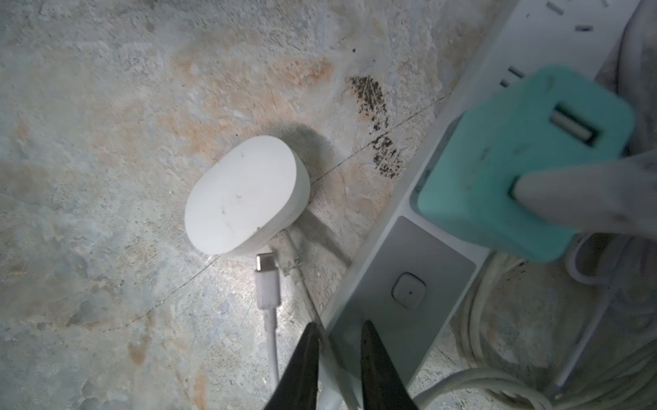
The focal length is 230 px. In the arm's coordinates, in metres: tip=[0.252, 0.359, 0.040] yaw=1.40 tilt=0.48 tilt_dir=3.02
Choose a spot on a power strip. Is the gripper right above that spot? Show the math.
Power strip: pixel (401, 248)
Going straight down, the gripper lands at: (336, 327)
Offset right in the picture: about 0.029 m
Offset up in the picture: about 0.032 m
Picture right, in the arm's axes = (cos(yaw), sin(yaw)) = (cos(1.40), sin(1.40)) = (0.170, 0.985)
Picture up, in the arm's axes = (-sin(yaw), cos(yaw)) = (-0.985, 0.170)
Move = offset right * picture right + offset up * picture up = 0.029 * (0.170, 0.985) + 0.032 * (-0.985, 0.170) = (-0.027, 0.034) m
Goal = tip + move = (0.252, 0.359) + (-0.027, 0.034) = (0.225, 0.393) m
Distance to move = sqrt((-0.027)^2 + 0.034^2) = 0.043 m
Lined up (within 0.02 m)? 0.043 >= 0.02, so no
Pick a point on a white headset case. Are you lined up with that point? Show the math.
White headset case: pixel (245, 199)
Going straight down, the gripper lands at: (336, 327)
Offset right in the picture: about -0.038 m
Offset up in the picture: about 0.052 m
Picture right, in the arm's axes = (cos(yaw), sin(yaw)) = (cos(1.40), sin(1.40)) = (0.170, 0.985)
Picture up, in the arm's axes = (-sin(yaw), cos(yaw)) = (-0.985, 0.170)
Move = offset right * picture right + offset up * picture up = -0.038 * (0.170, 0.985) + 0.052 * (-0.985, 0.170) = (-0.058, -0.029) m
Goal = tip + move = (0.252, 0.359) + (-0.058, -0.029) = (0.194, 0.330) m
Distance to move = sqrt((-0.058)^2 + (-0.029)^2) = 0.065 m
Lined up (within 0.02 m)? 0.065 >= 0.02, so no
